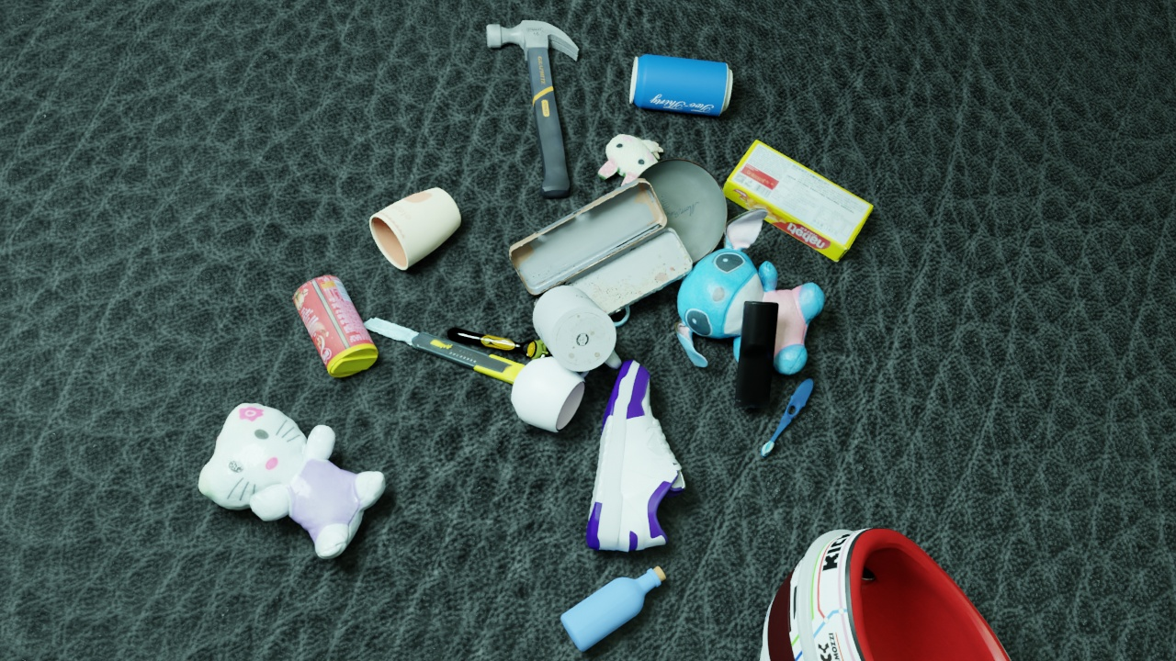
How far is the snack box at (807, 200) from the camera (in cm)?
123.8
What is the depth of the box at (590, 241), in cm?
113.6
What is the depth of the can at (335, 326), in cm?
109.4
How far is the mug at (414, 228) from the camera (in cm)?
116.2
